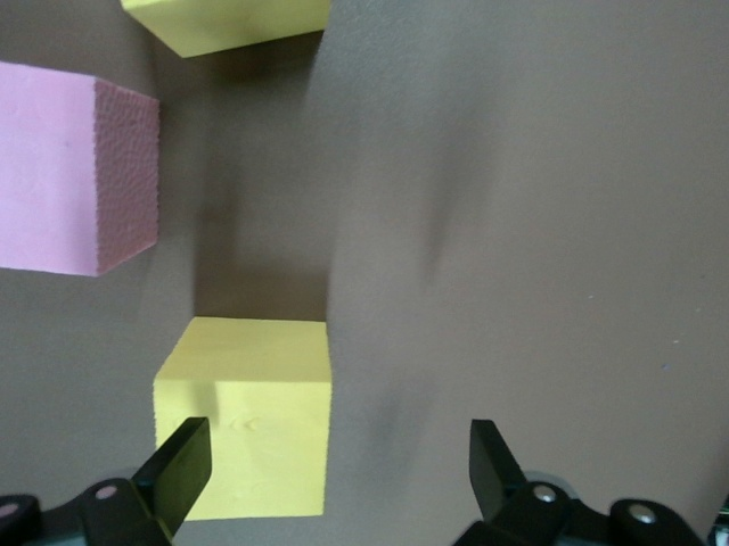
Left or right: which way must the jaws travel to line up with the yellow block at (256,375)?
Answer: left
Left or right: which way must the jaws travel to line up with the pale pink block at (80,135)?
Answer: left
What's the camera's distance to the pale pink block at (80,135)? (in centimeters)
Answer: 12.9 cm
